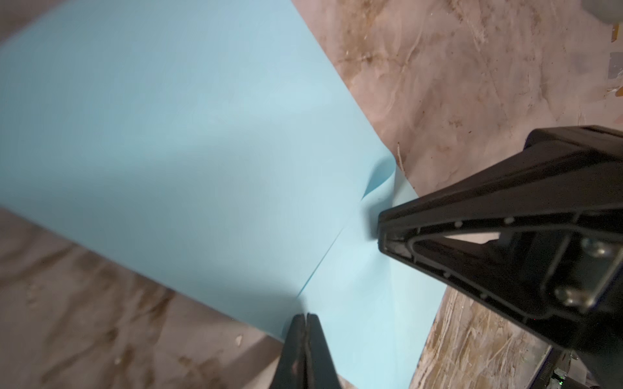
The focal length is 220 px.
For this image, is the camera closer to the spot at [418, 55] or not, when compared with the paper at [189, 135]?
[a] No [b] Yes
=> [a]
